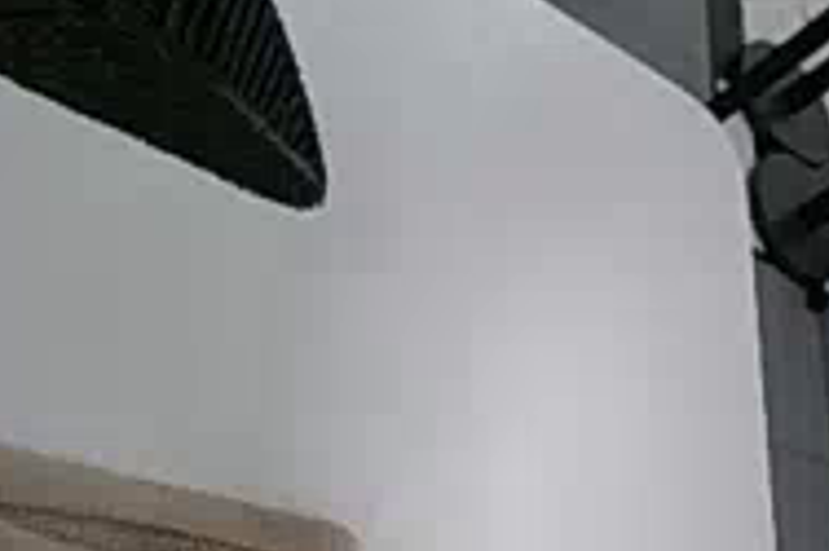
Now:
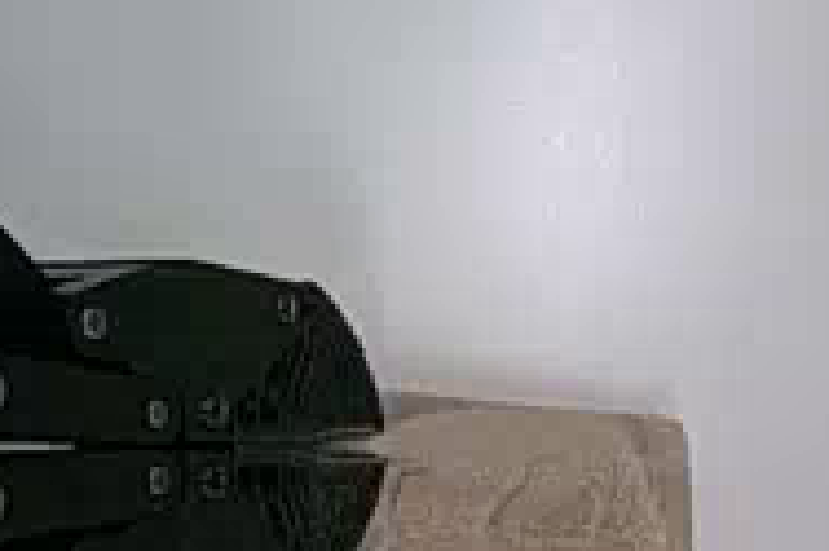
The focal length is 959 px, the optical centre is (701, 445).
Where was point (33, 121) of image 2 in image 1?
out of view
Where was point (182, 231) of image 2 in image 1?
out of view
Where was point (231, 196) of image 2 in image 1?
out of view
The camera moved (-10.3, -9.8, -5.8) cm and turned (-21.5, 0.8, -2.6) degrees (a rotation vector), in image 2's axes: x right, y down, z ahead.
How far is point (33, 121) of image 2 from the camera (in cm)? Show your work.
In image 1: out of view, so can't triangulate
Depth ≈ 18.8 cm
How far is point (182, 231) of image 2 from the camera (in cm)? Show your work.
In image 1: out of view, so can't triangulate
Depth ≈ 20.6 cm
